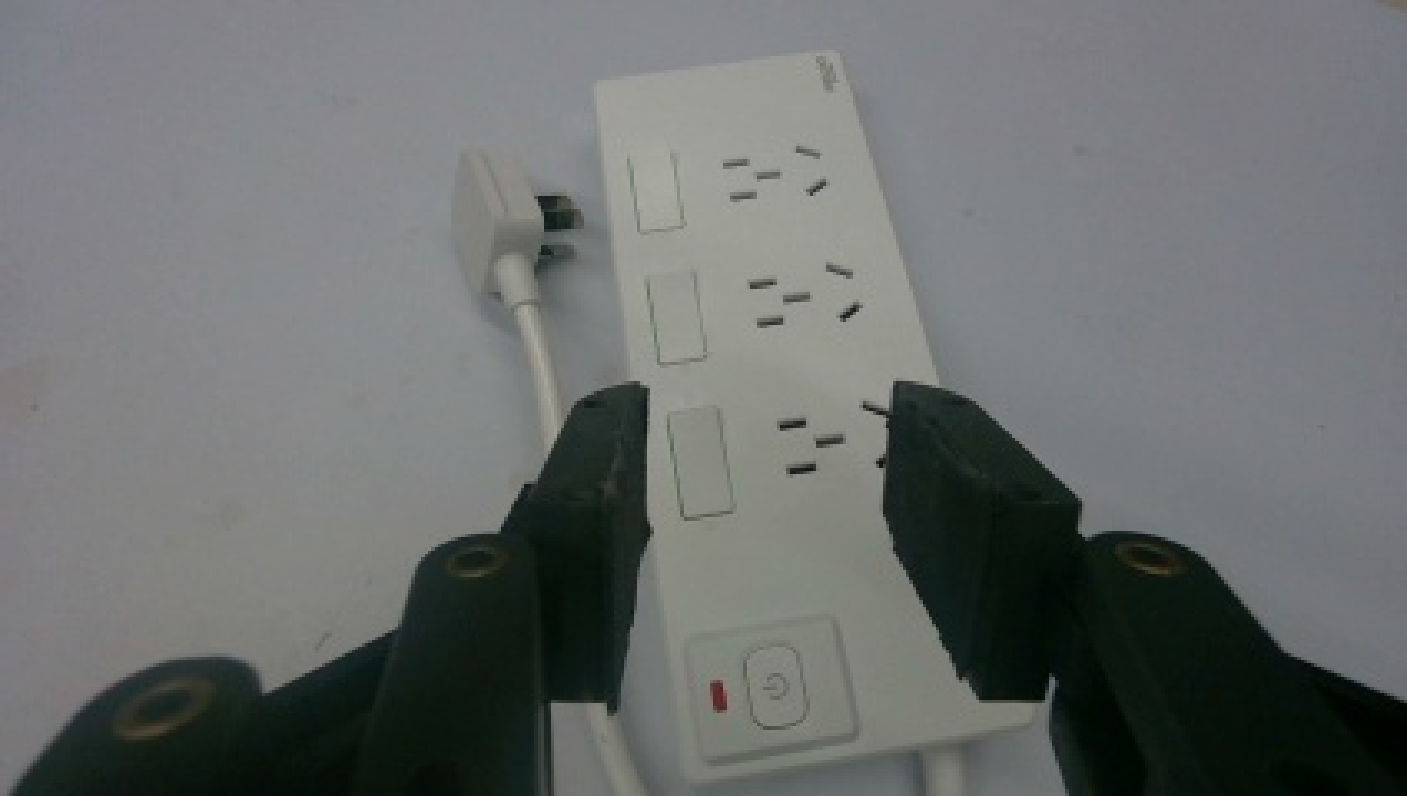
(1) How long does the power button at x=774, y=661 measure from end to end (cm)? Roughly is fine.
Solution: around 2 cm
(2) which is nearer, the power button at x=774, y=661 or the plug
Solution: The power button is in front.
